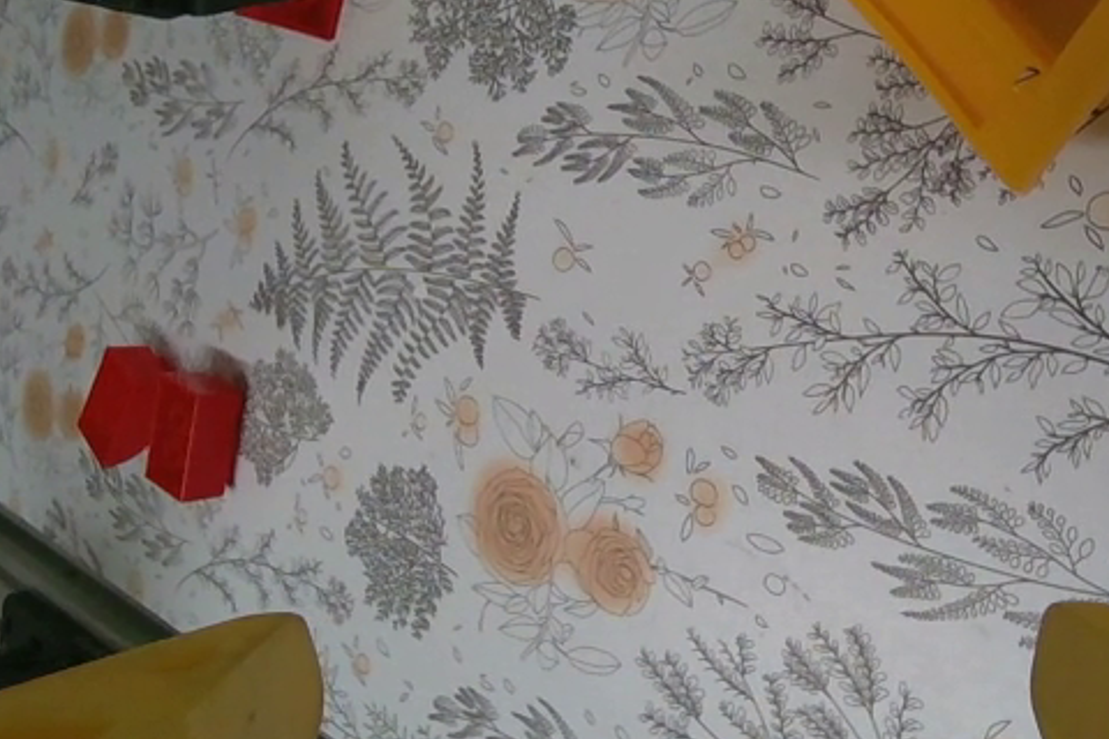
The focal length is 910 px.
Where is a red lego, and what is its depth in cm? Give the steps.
Location: (116, 421)
Edges: (106, 466), (134, 347)
Span in the image = √((134 − 106)² + (466 − 347)²) = 122 px
Real span ≈ 5.6 cm
Distance = focal length × real span ÷ span in the image = 910 × 5.6 ÷ 122 = 41.8 cm
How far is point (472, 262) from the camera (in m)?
0.315
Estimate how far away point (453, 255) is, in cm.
32.1
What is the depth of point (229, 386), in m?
0.388
